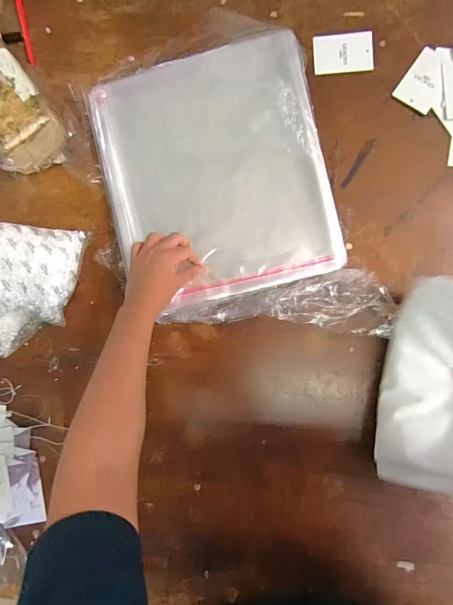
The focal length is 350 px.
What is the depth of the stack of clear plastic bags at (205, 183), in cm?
53.4
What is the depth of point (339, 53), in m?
0.55
